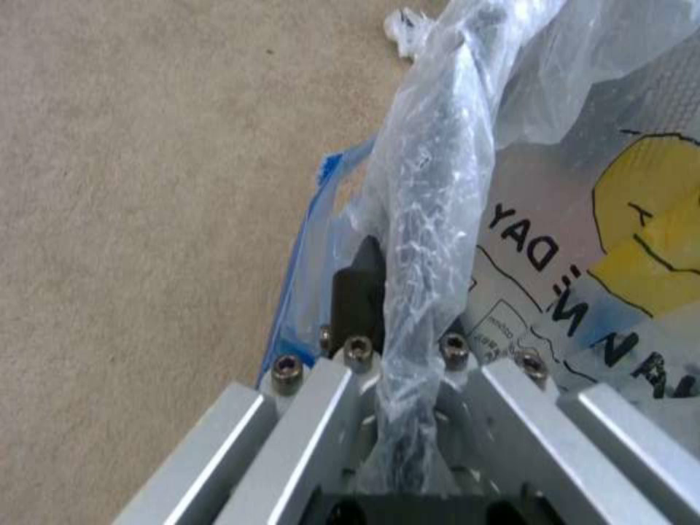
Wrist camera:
Judging by depth only, is the spot at (190, 336) nearer to the viewer than the spot at (589, 57)?
No.

Judging by depth only, is the spot at (232, 160) nearer to the viewer than the spot at (434, 92)?
No.

Judging by depth only, is the spot at (78, 372) nearer to the viewer than the spot at (62, 32)?
Yes.

Taking depth into account, what's the distance between the spot at (62, 32) and the spot at (589, 57)? Use a full sentence.
The spot at (62, 32) and the spot at (589, 57) sit about 69.0 cm from each other.

If you measured straight from the spot at (78, 372) to the spot at (190, 336) with a ruler, what would you get? Use a full sentence.
The spot at (78, 372) and the spot at (190, 336) sit about 11.6 cm from each other.

What distance is there between the spot at (232, 160) and the spot at (434, 92)? Use a full sentence.
The vector from the spot at (232, 160) to the spot at (434, 92) has a length of 47.9 cm.

